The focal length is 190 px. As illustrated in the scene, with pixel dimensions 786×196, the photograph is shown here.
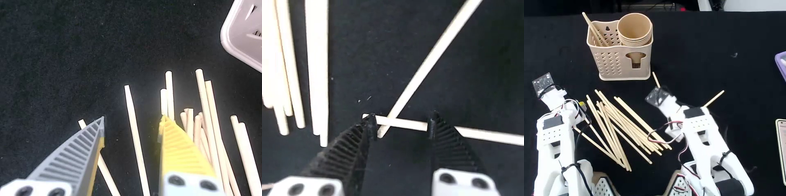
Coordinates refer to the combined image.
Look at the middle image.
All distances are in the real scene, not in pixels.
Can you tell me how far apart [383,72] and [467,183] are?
8.2cm

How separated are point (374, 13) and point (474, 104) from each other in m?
0.10

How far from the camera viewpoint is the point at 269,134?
147 millimetres

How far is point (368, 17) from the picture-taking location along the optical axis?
0.12 meters

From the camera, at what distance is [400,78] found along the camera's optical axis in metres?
0.13

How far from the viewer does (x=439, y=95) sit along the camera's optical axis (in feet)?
0.45

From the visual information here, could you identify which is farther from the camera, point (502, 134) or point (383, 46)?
point (502, 134)

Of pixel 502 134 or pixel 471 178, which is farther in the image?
pixel 502 134

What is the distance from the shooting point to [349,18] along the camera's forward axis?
114 millimetres

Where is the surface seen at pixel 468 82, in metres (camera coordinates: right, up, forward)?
(0.056, 0.009, 0.134)

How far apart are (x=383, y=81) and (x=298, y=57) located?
0.06 meters

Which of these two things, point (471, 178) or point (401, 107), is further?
point (401, 107)

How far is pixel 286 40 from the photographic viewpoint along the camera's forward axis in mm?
115

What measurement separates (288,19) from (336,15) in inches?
1.10

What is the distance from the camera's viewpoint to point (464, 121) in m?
0.14

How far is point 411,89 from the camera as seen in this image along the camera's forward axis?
0.438 ft

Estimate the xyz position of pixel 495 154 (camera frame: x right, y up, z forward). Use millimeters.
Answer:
(89, -50, 158)
